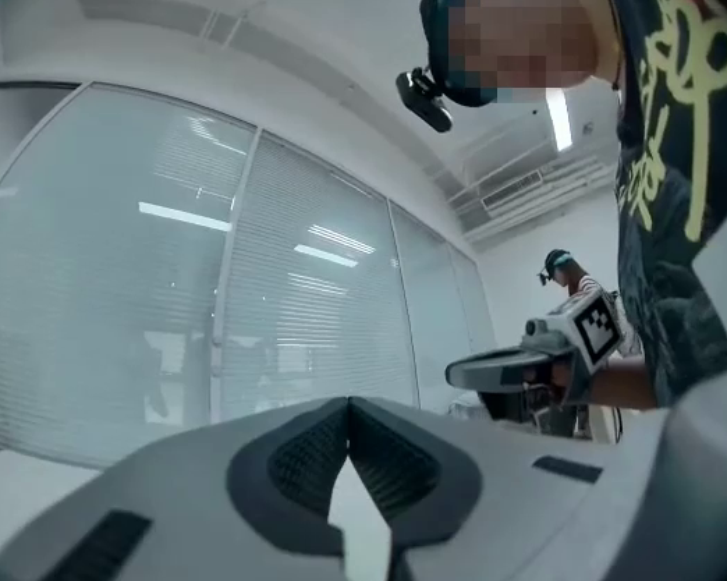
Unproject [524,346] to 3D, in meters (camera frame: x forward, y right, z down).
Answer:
(0.222, 0.199, 0.067)

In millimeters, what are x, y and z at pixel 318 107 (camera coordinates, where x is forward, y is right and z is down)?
(1371, -339, -1484)

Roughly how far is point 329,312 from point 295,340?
189 millimetres

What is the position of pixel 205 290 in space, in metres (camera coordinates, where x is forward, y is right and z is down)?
(0.551, -0.489, -0.002)

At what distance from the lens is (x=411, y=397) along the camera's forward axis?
1.02 metres

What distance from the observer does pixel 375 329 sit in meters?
0.99

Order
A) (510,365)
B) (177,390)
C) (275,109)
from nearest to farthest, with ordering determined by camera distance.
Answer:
(510,365), (177,390), (275,109)

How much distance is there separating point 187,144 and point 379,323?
119.1cm

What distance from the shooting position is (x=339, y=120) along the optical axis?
1521 millimetres

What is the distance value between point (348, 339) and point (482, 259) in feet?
9.09

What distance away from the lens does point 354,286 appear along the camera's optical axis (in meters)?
0.99

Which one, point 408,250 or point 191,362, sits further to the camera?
point 408,250

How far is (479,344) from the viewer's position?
194.4 centimetres

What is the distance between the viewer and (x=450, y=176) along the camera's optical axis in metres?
2.62

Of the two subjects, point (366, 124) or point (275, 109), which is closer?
point (275, 109)

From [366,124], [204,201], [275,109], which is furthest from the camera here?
[366,124]

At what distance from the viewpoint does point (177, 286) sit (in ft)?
1.62

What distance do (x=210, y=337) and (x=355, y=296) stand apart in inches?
24.45

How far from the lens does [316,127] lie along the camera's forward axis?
1.26 m

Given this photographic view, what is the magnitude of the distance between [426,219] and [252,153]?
160.2 centimetres

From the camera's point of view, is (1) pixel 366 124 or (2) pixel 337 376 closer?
(2) pixel 337 376

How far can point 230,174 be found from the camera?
2.331 ft

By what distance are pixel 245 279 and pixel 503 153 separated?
323.7 centimetres
